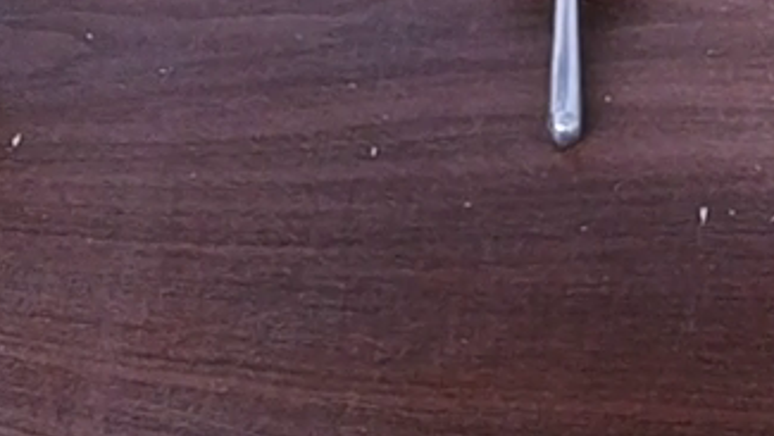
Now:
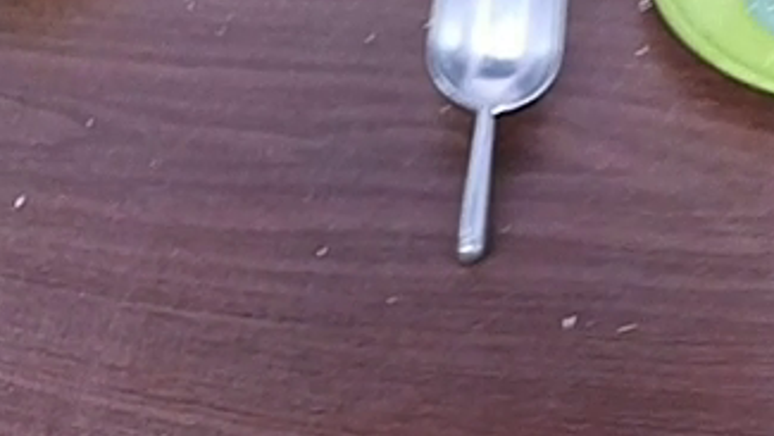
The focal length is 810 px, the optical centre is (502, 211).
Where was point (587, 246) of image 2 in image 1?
[717, 111]
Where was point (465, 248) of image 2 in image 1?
[558, 128]
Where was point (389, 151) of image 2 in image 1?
[449, 15]
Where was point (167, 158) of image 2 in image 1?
[179, 61]
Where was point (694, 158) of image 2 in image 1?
out of view
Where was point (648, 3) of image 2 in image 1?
out of view
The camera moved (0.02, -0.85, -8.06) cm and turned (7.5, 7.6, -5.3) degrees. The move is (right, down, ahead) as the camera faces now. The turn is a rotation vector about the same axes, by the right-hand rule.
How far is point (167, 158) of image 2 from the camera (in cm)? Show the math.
In image 1: (179, 61)
Lens distortion: too large to triangulate
Depth by eye ≈ 35.9 cm
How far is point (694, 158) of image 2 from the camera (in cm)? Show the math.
In image 1: out of view, so can't triangulate
Depth by eye ≈ 36.4 cm
